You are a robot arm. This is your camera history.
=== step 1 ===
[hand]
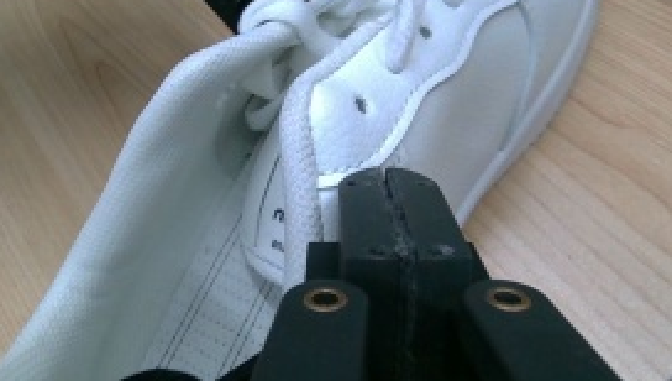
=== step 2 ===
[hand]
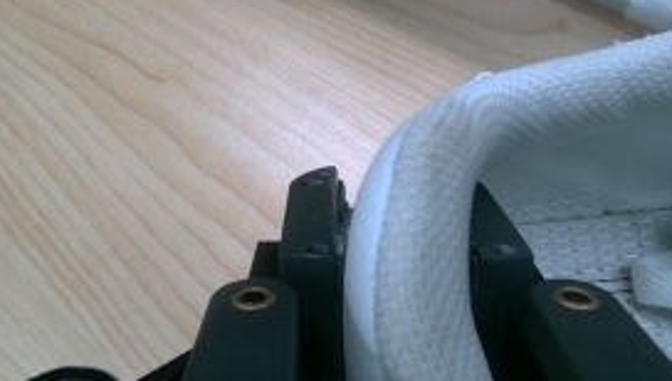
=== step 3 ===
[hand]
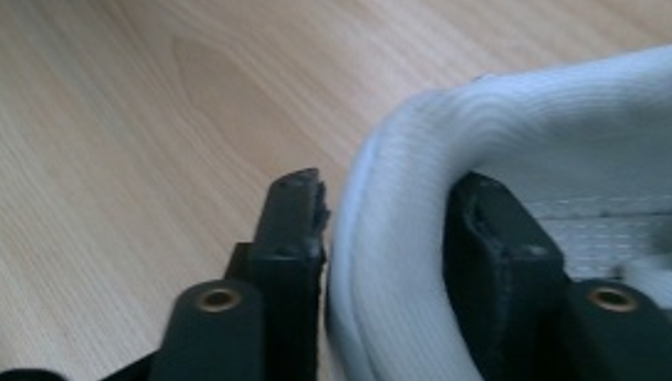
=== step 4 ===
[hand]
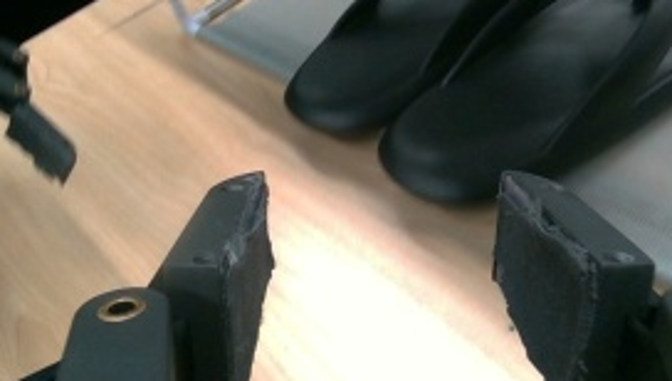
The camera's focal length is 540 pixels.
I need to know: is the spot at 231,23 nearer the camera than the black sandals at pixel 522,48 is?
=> No
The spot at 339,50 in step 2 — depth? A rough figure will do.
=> 201 mm
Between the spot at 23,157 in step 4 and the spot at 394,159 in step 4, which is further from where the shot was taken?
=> The spot at 23,157 in step 4
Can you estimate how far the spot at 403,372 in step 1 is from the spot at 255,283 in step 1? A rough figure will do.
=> 94 mm
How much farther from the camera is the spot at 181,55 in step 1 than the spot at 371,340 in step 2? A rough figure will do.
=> 192 mm
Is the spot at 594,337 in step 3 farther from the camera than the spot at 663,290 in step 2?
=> No
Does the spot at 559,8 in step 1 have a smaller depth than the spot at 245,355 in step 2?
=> No
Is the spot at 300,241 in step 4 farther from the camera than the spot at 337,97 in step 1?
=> Yes
